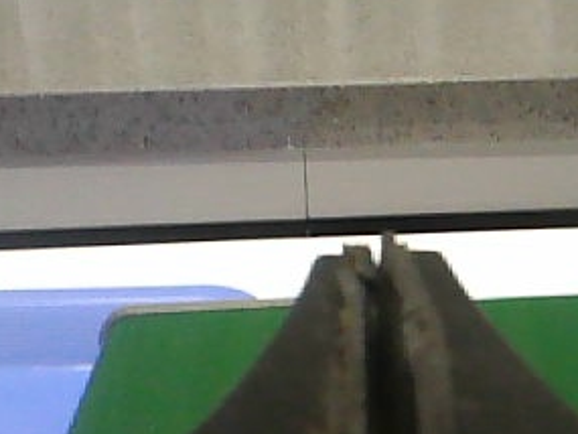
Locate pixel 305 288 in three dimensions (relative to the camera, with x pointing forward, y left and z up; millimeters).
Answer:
(108, -2, -8)

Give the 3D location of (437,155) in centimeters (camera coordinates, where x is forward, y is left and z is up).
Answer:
(56.4, -8.4, 3.5)

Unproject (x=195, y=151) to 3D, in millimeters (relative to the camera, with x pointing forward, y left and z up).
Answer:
(566, 52, 37)

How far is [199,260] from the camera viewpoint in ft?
1.861

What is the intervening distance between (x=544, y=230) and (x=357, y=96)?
13.3 centimetres

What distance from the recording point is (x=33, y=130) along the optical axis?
564mm

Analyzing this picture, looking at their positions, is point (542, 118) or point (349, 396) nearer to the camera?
point (349, 396)

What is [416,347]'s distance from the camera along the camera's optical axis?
91 millimetres

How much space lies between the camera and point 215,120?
55.5 centimetres

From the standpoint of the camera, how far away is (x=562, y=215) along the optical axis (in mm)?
581

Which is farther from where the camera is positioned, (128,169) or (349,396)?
(128,169)

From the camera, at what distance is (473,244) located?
0.557 m

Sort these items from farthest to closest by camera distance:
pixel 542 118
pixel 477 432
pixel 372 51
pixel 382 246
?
1. pixel 372 51
2. pixel 542 118
3. pixel 382 246
4. pixel 477 432

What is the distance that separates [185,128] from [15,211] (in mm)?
114

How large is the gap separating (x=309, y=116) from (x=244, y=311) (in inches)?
7.39

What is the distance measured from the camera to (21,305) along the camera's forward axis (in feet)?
1.572

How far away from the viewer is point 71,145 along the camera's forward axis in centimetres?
56.7

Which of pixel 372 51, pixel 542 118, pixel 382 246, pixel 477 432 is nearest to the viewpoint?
pixel 477 432

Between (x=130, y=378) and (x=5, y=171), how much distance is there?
0.256 m

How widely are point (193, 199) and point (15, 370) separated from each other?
0.149m

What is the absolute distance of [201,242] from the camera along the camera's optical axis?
1.964ft
